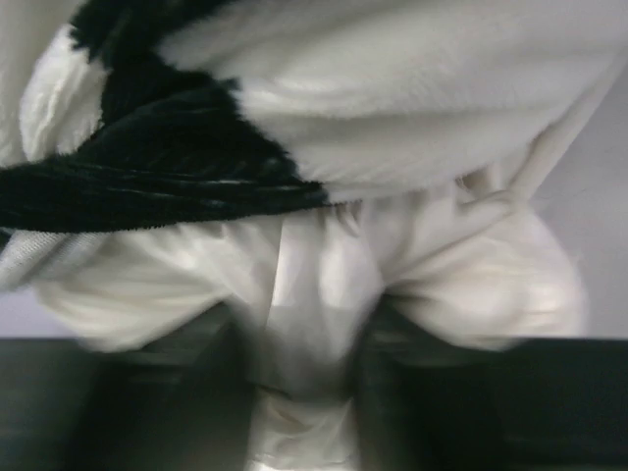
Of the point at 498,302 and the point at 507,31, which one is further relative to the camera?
the point at 498,302

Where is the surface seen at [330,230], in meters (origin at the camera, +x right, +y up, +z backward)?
(0.004, 0.001, -0.088)

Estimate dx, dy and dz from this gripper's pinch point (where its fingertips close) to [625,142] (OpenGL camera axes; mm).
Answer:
(172, 68, -55)

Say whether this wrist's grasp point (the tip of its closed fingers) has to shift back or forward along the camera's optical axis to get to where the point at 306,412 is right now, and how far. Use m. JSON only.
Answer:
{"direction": "back", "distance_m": 0.053}

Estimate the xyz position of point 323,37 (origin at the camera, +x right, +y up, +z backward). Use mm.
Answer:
(2, 34, -65)

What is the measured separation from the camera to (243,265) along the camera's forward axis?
0.091m

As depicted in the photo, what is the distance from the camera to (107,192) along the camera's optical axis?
7.5 cm

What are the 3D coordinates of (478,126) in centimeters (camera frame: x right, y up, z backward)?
(3.4, 2.2, -7.7)

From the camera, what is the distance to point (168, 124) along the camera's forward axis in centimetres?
6.9

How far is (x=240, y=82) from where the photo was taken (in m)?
0.067

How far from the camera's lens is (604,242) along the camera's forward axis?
7.64 inches

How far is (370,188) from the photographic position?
0.078 meters

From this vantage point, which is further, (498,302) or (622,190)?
(622,190)

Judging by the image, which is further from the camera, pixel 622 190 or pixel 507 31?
pixel 622 190

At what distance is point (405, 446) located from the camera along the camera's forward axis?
6.2cm

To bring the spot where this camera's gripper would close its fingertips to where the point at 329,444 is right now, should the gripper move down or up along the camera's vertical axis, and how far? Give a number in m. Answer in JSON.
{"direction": "down", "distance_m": 0.037}

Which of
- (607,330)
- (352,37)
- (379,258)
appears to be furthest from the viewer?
(607,330)

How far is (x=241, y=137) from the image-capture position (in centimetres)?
7.1

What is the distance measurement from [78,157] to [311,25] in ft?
0.164

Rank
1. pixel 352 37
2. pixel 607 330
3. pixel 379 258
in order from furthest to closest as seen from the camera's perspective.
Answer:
pixel 607 330 → pixel 379 258 → pixel 352 37

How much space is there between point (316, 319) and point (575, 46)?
3.06 inches

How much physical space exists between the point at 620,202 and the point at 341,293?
0.190 m

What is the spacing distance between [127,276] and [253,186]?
0.166ft

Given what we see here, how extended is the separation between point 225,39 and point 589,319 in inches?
8.08

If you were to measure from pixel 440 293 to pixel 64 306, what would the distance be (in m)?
0.105

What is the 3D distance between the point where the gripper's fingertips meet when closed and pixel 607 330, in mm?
149

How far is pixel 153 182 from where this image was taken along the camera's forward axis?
74 mm
